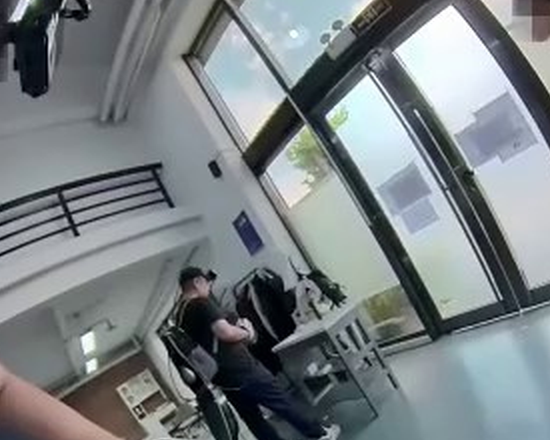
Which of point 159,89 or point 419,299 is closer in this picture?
point 419,299

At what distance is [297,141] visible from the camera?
329.3 centimetres

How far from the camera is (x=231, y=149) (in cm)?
375.5

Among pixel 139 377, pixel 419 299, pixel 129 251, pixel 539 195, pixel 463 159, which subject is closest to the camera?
pixel 539 195

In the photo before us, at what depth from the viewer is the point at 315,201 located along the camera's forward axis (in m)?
3.28

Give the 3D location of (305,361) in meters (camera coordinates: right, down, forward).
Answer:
(0.231, 1.196, 2.407)

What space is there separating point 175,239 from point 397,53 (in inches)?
122.79

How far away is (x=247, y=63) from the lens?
361.9cm

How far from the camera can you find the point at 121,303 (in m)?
5.13

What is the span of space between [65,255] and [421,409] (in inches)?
142.64

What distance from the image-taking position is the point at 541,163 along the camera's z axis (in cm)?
173.3

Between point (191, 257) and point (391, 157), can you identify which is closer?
point (391, 157)

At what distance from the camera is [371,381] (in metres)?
2.05

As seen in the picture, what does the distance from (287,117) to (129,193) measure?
2.34m

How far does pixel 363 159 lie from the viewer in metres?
2.79

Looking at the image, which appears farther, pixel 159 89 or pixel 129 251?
pixel 159 89

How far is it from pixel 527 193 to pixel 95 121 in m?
5.43

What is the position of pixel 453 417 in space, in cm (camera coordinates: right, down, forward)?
(100.2, 107.8, 126.8)

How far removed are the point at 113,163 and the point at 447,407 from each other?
481.2 centimetres

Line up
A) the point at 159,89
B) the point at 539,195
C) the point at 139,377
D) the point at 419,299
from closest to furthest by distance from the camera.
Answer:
the point at 539,195 → the point at 419,299 → the point at 159,89 → the point at 139,377

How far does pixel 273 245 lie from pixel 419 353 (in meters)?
1.89

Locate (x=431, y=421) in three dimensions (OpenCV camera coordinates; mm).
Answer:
(909, 1155, 1355)

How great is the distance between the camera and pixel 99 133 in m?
4.51
